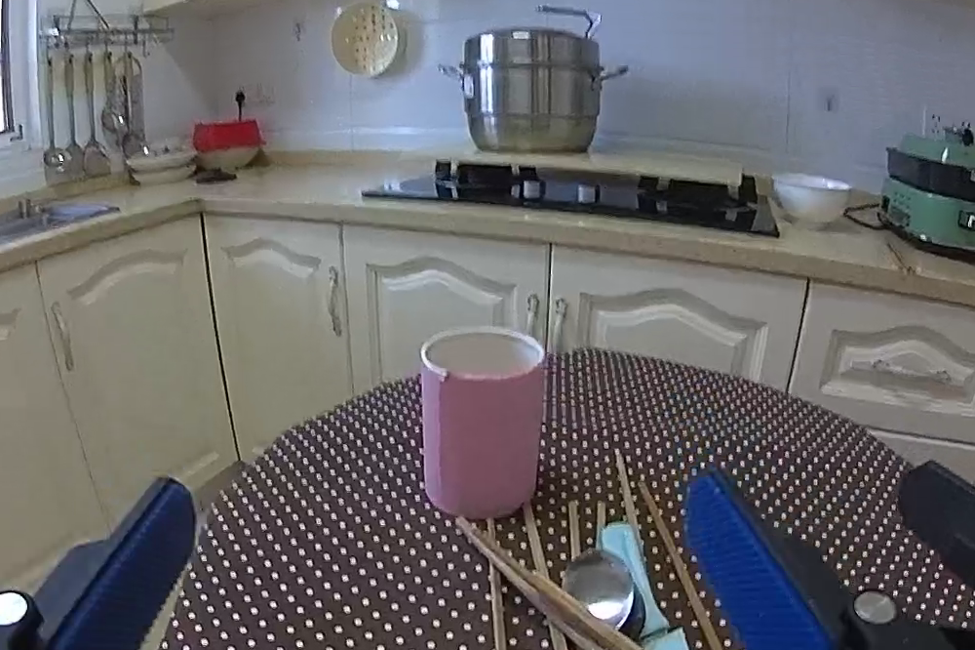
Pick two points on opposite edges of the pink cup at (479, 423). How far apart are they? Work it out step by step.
True span ≈ 7.9 cm
Opposite edges: (421, 423), (542, 423)
Span in pixels = 542 − 421 = 121 px
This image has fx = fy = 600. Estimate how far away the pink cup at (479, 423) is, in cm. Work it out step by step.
Distance from the camera = focal length × true span / span in pixels = 600 × 7.9 / 121 = 39.2 cm
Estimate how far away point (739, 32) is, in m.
1.142
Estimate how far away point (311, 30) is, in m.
1.674
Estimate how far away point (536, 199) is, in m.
1.043
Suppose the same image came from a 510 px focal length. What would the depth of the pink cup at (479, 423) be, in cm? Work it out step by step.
Distance from the camera = focal length × true span / span in pixels = 510 × 7.9 / 121 = 33.3 cm
